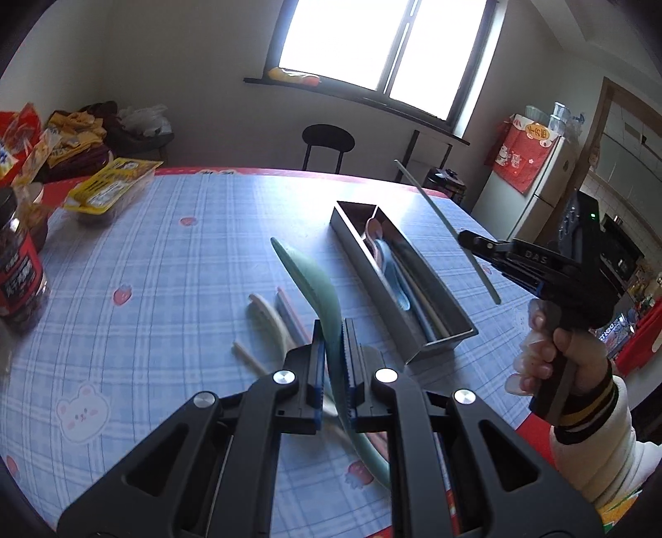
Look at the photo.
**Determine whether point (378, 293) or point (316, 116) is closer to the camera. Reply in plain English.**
It looks like point (378, 293) is nearer.

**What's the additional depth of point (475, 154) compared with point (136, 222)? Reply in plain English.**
134.3 cm farther.

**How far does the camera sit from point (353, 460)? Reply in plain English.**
It's 16.2 cm away.

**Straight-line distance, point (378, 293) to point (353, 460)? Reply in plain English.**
Around 18.9 cm, point to point.

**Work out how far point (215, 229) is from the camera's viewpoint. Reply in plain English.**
It's 33.8 cm away.

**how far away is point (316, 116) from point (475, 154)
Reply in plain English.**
Just about 131.9 cm.

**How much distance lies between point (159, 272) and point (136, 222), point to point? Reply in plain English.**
12.9 cm or so.

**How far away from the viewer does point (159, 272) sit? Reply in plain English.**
Point (159, 272) sits about 25.1 cm away.

